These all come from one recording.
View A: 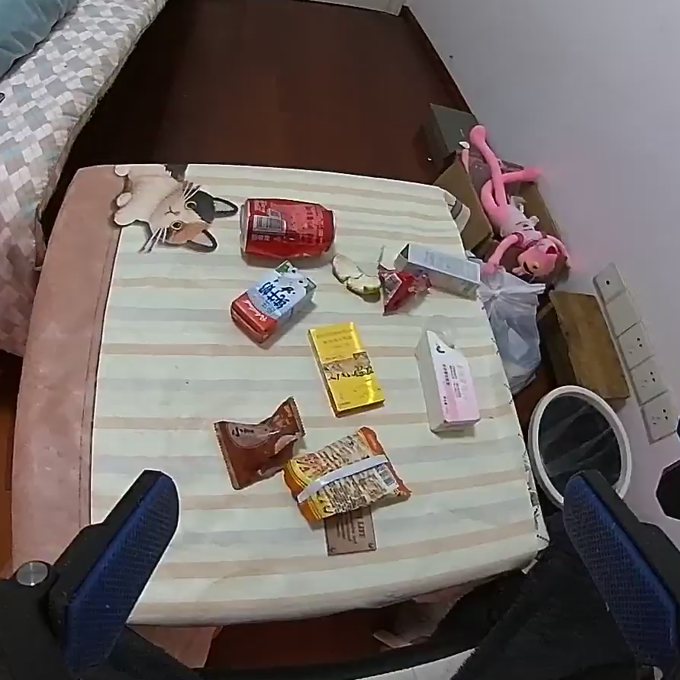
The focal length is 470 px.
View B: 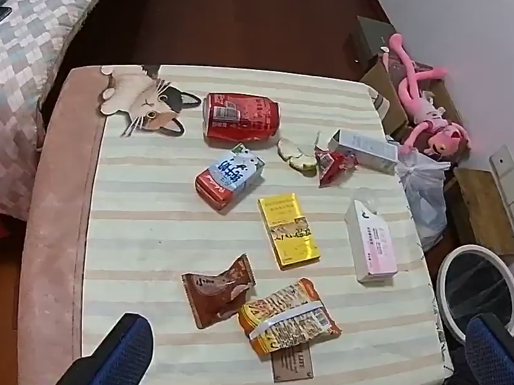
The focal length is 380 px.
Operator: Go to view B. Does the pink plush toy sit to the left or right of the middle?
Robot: right
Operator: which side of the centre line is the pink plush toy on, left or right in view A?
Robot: right
